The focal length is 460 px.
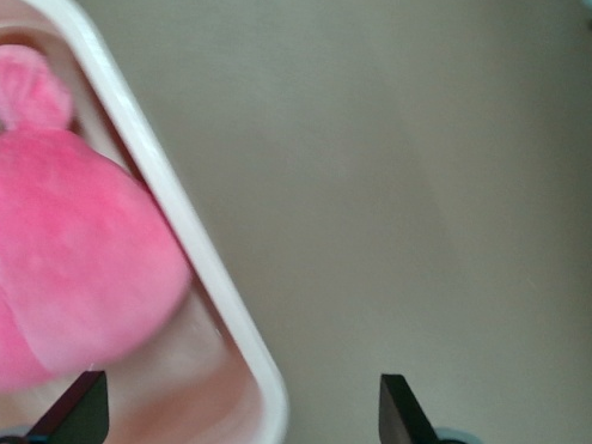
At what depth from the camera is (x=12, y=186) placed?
0.831 ft

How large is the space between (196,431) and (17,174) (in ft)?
0.71

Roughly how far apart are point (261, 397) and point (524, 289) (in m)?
0.30

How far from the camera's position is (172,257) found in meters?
0.29

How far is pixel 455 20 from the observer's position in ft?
1.34

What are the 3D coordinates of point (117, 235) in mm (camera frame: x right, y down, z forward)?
(-107, 8, 273)

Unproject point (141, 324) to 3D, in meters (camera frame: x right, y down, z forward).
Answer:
(-0.096, 0.064, 0.285)

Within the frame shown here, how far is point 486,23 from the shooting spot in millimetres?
414

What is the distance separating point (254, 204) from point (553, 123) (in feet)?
0.96

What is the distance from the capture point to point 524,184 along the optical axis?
0.45 metres

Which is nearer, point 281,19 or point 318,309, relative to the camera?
point 281,19

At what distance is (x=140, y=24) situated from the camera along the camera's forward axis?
1.189 feet

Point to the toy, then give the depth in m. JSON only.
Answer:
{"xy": [36, 262], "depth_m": 0.253}

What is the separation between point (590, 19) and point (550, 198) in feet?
0.55

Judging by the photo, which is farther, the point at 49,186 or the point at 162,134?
the point at 162,134

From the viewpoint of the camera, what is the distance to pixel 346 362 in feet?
1.45

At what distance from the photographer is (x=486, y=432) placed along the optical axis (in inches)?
18.94
